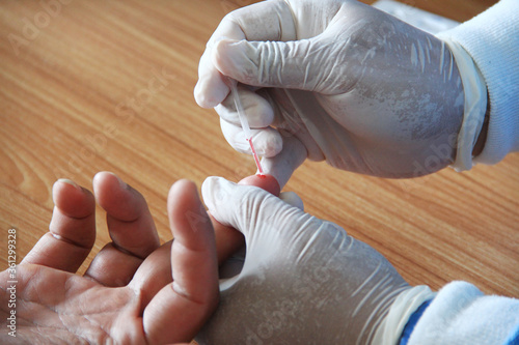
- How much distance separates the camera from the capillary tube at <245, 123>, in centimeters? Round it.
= 43
